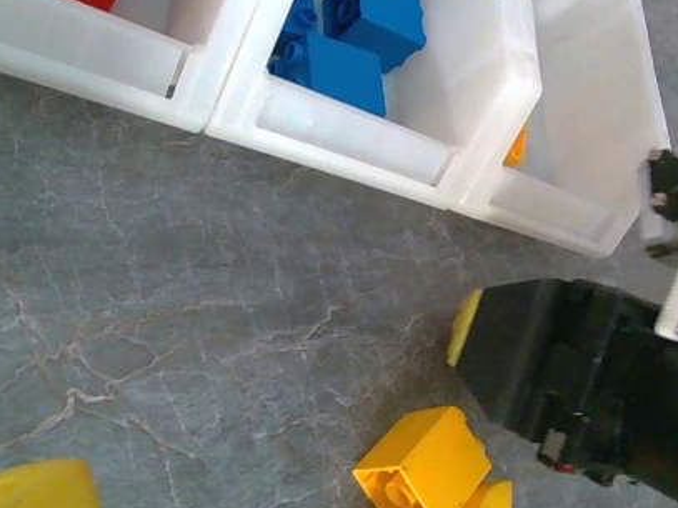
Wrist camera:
Q1. quick q: the surface at 289,487 under 40 centimeters from the cam? Reply YES or NO.
A1. YES

Q2. How far does the camera sit from the surface at 502,62?
A2. Roughly 28.0 centimeters.

Q3. how far away is the surface at 342,468 from the camera in this shot
A3. Depth: 26.4 centimeters.

Q4. I need to know which of the surface at 144,315 and the surface at 670,102 is farther from the camera.
A4. The surface at 670,102 is deeper.

Q5. The surface at 515,355: less than 14 centimeters from camera? Reply YES or NO.
A5. NO

Q6. What's the depth of the surface at 292,300 in this frame?
A6. 27.6 centimeters from the camera.

